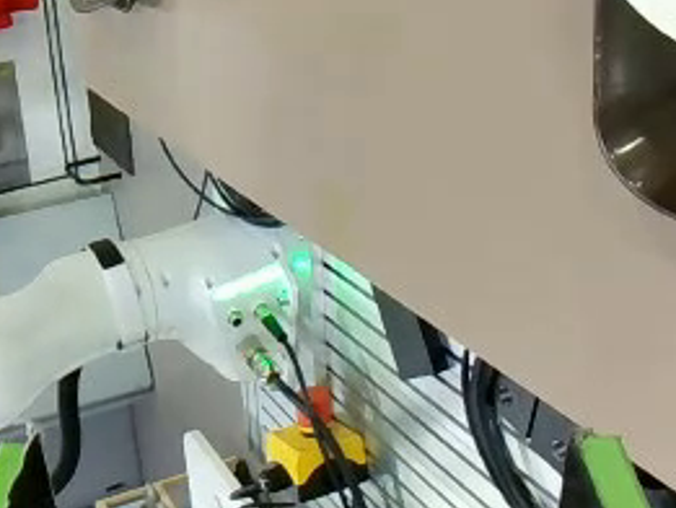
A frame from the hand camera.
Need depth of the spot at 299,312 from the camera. approx. 38.3 inches
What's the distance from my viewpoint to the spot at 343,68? approx. 20.0 inches
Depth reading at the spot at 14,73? approx. 152.0 inches
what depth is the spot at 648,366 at approx. 14.0 inches
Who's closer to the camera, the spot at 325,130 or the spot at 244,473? the spot at 325,130
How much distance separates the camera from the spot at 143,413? approx. 181.3 inches
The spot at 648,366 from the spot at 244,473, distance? approx. 39.4 inches
